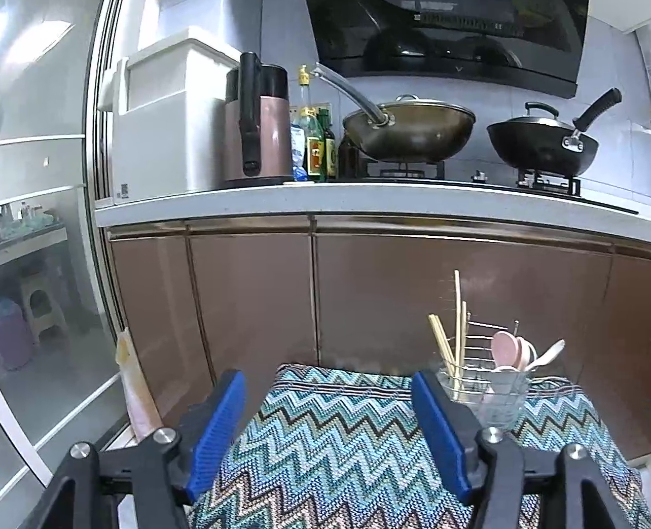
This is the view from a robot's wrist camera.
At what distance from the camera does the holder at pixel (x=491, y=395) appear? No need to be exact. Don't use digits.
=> thirty-four centimetres
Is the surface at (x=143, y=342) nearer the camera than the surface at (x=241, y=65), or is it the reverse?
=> the surface at (x=241, y=65)
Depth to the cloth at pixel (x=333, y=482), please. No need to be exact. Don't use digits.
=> thirty-two centimetres
